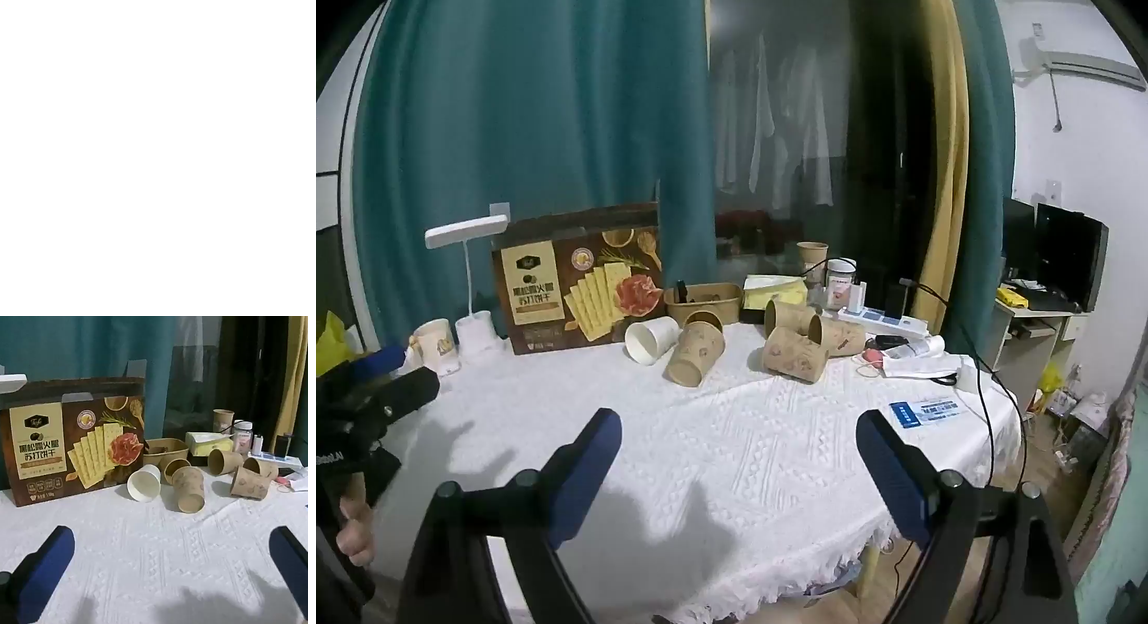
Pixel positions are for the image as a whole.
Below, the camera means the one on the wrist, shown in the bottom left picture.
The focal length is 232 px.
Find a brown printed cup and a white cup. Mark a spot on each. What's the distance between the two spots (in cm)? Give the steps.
Brown printed cup: at (189, 490), depth ≈ 46.4 cm
White cup: at (144, 482), depth ≈ 50.7 cm
Gap in the image plane ≈ 9.6 cm
Depth gap = 50.7 − 46.4 = 4.3 cm
Distance = √(gap in the image plane² + depth gap²) = √(9.6² + 4.3²) = 10.5 cm
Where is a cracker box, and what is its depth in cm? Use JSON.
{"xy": [78, 439], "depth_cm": 47.2}
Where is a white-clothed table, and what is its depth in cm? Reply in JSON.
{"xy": [155, 562], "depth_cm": 34.5}
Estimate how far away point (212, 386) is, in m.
1.42
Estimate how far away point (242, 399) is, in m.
1.30
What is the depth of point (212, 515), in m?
0.47
